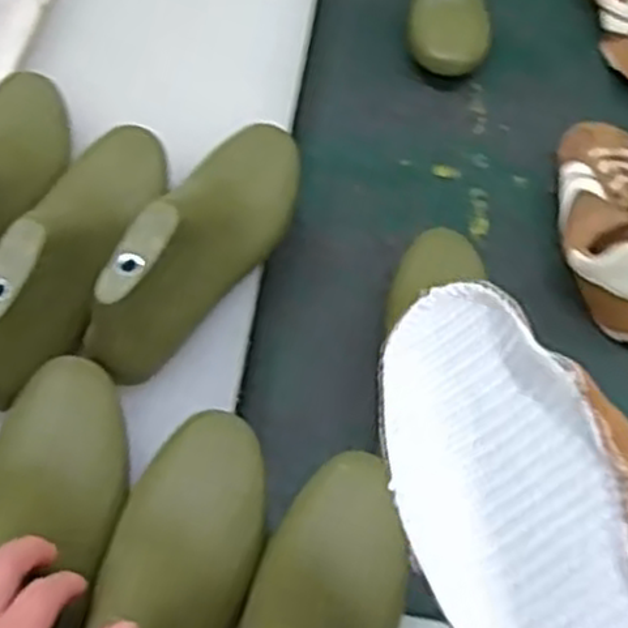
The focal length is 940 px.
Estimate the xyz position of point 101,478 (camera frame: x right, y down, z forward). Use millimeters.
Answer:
(-123, 95, 546)

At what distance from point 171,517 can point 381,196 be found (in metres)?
0.39

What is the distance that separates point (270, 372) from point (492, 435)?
14.31 inches

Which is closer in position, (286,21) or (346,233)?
(346,233)

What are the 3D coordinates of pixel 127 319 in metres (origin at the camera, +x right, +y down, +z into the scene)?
(-0.117, 0.003, 0.587)

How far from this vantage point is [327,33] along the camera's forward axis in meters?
0.93

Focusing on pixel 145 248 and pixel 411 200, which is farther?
pixel 411 200

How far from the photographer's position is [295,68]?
886mm

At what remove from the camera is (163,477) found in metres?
0.54

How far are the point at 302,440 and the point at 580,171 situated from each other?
13.31 inches

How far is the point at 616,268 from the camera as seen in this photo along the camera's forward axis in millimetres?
714

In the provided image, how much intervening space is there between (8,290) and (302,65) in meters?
0.43

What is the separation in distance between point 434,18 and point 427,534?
68.1 cm

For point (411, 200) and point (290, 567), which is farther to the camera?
point (411, 200)

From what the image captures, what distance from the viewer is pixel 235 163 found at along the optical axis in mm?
696

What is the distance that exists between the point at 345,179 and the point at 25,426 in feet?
1.25

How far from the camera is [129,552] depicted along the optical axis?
1.644ft

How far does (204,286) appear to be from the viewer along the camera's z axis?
0.65 meters

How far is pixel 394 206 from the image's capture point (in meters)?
0.82

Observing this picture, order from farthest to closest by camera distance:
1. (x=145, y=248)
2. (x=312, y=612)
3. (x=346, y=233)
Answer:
(x=346, y=233) > (x=145, y=248) > (x=312, y=612)

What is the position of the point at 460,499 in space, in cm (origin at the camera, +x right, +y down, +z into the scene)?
(5.3, 6.7, 34.7)

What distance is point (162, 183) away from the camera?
0.69m

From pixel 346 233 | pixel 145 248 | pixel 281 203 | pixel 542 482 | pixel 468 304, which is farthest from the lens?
pixel 346 233
